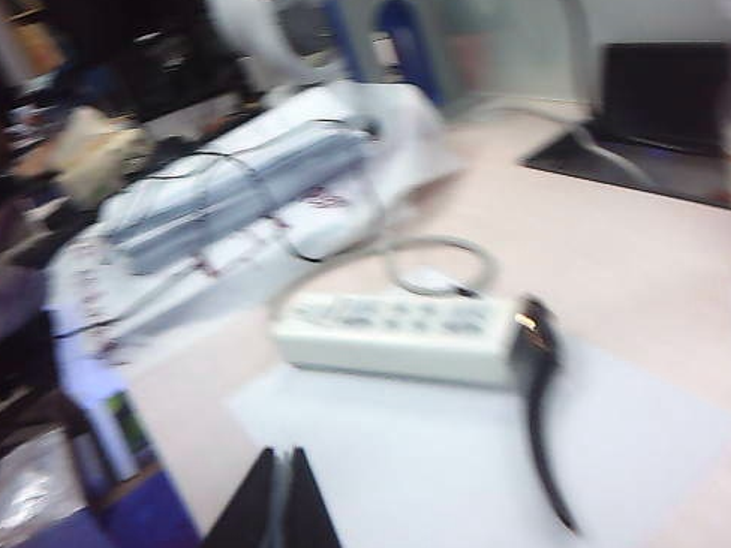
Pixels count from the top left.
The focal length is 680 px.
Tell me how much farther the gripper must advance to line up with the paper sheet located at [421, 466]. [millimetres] Looking down the gripper's axis, the fingertips are behind the paper sheet located at [421, 466] by 206 millimetres.
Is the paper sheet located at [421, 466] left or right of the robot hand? From the hand's current position, the paper sheet located at [421, 466] is to the right.
